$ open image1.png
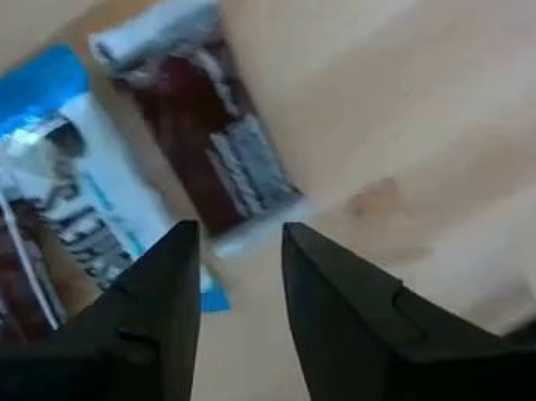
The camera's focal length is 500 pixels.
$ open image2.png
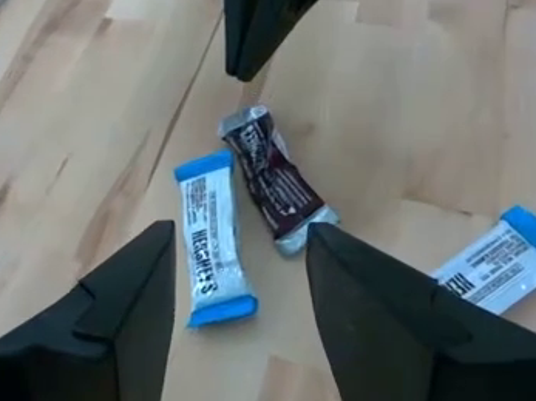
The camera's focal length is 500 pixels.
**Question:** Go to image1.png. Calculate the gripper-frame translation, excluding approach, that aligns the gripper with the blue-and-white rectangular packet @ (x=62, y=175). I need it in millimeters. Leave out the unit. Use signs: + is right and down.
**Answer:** [-43, -9]

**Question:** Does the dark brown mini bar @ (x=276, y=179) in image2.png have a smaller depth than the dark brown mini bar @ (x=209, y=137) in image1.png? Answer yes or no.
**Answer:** no

